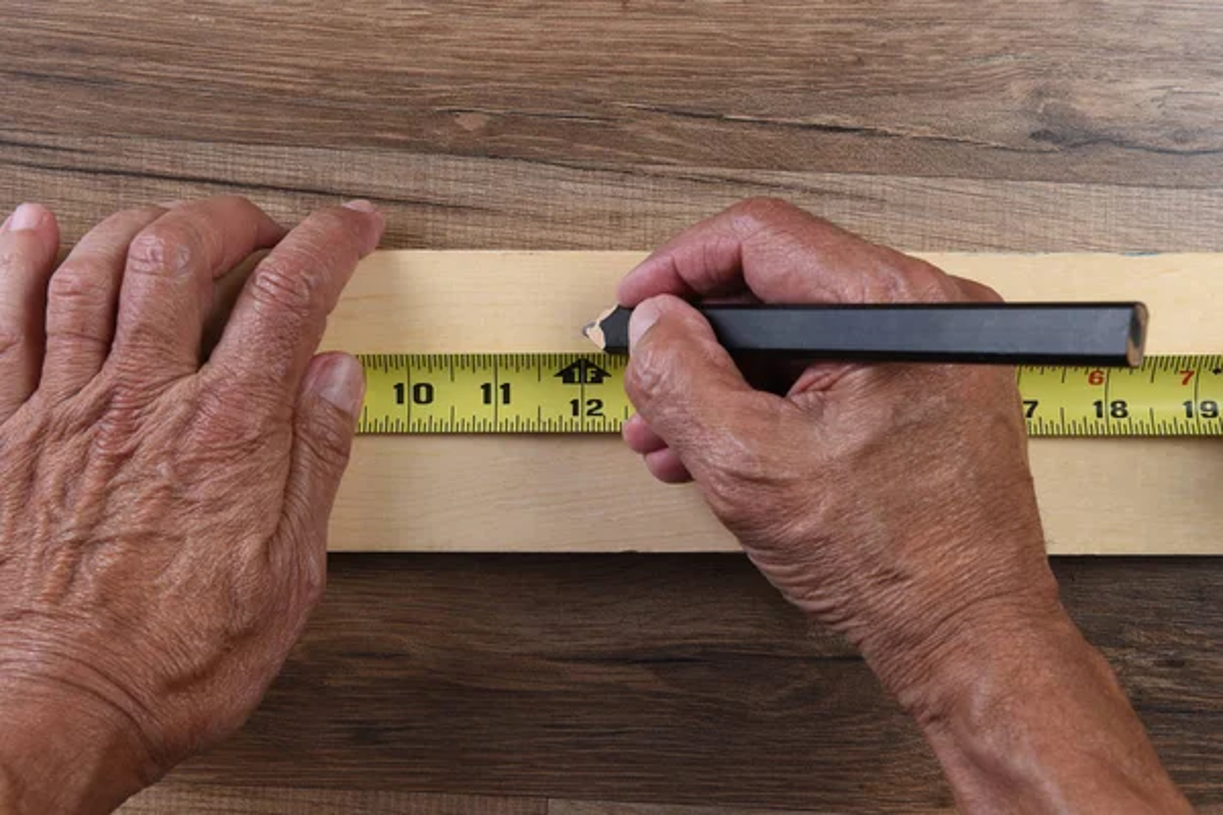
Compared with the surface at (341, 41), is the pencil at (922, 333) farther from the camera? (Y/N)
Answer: N
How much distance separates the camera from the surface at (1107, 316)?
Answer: Looks like 40.0 cm.
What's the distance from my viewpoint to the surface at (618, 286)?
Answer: Estimated at 53.6 cm.
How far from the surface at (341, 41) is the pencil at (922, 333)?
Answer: The distance is about 26.1 cm.
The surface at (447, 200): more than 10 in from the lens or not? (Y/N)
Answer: Y
